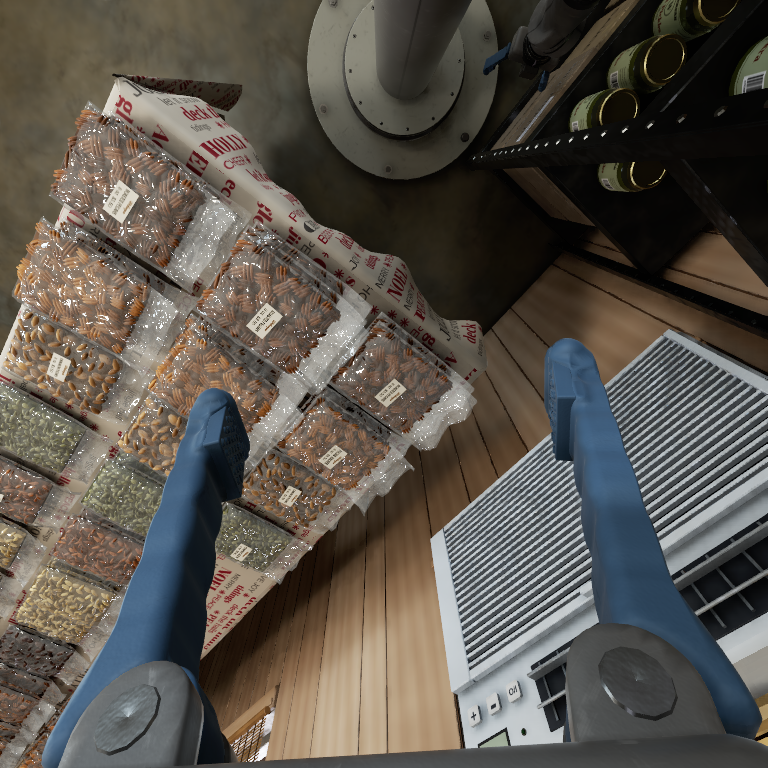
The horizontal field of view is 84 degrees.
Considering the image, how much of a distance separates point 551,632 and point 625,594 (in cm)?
65.2

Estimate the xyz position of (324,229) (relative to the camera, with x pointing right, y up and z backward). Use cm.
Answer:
(-11.2, 29.2, -79.4)

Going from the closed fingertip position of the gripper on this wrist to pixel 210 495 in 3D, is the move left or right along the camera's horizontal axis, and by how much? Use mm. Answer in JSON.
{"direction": "left", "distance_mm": 56}

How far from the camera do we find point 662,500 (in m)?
0.568

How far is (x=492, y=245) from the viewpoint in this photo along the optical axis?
56.91 inches

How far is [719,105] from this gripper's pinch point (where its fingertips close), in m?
0.403

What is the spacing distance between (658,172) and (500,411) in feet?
2.168

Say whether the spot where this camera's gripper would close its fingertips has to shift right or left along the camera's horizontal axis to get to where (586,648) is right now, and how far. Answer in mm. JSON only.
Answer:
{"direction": "right", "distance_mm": 29}

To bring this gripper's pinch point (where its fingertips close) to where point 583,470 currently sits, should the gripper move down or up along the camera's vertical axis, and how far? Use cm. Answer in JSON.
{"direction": "down", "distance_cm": 1.8}

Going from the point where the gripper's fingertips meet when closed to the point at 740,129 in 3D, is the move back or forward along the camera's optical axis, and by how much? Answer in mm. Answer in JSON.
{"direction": "forward", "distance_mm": 139}

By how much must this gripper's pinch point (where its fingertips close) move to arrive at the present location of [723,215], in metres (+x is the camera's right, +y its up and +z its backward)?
(0.400, 0.205, -0.322)

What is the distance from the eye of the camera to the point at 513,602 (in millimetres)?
686

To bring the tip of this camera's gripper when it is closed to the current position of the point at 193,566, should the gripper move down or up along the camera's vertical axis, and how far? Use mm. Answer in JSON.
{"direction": "down", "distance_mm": 41}

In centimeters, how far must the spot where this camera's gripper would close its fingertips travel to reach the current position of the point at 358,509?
151.6

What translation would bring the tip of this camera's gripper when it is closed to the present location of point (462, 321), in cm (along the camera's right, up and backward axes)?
(16.7, 14.0, -72.9)

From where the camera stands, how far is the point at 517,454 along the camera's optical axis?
103.1 centimetres

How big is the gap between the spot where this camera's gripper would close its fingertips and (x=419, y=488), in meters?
1.198

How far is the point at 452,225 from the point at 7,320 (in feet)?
5.409

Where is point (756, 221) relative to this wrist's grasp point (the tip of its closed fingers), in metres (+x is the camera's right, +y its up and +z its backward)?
(0.435, 0.196, -0.317)

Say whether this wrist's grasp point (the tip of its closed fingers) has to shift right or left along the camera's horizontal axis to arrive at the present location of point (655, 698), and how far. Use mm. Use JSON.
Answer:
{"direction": "right", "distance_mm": 34}
